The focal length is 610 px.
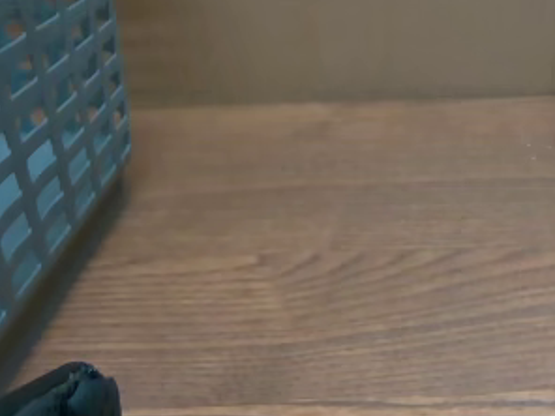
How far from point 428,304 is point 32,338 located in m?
0.223

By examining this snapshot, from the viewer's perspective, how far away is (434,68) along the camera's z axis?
59.5 cm

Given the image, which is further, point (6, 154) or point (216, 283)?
point (216, 283)

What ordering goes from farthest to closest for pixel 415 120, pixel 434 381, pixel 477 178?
pixel 415 120 → pixel 477 178 → pixel 434 381

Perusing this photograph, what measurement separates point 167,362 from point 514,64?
0.434m

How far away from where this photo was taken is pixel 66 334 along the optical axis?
37.9 centimetres

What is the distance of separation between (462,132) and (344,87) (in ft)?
0.477

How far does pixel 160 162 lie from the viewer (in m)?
0.553

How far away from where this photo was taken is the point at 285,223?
444mm

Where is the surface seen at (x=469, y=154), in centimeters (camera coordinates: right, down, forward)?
(16.2, -4.5, 49.6)

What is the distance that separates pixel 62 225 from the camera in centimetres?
37.7

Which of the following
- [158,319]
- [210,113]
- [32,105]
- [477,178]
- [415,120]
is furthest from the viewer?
[210,113]

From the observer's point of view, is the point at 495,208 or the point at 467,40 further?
the point at 467,40

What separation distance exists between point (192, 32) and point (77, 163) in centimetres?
28.3

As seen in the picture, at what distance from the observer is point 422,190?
1.507ft

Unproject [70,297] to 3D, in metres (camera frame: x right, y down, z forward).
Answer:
(-0.123, 0.054, 0.407)

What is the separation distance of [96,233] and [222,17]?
0.263 meters

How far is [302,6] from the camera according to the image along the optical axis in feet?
1.934

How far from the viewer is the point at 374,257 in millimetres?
398

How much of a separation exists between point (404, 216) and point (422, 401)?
0.543 feet

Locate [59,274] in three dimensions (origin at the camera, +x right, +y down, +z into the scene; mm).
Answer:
(-126, 39, 396)

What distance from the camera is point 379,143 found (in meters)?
0.533

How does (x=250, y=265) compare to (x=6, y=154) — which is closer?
(x=6, y=154)
